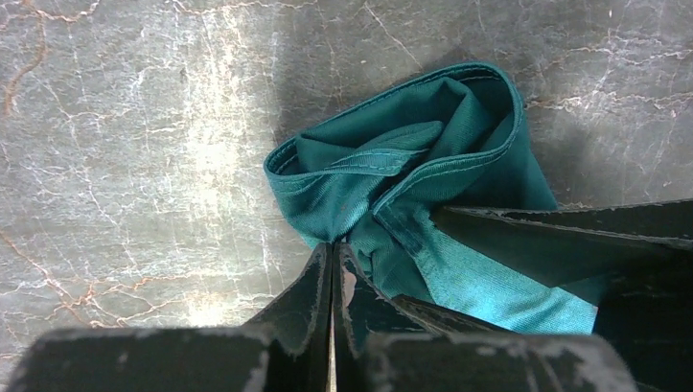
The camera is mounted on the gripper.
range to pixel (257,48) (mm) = 143
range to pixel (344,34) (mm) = 144
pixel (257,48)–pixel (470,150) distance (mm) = 84
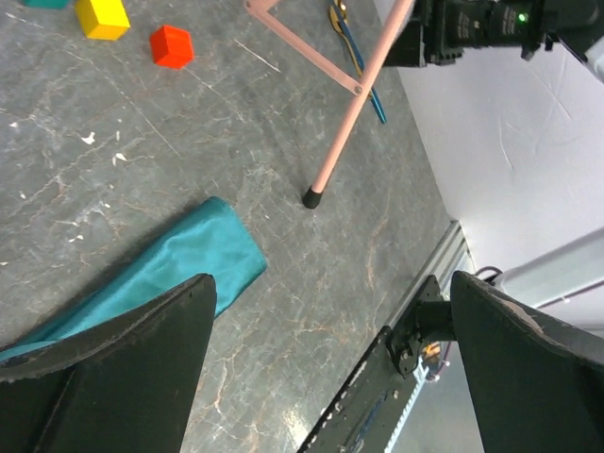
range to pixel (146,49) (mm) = 369
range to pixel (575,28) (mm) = 422
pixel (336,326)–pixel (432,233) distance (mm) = 346
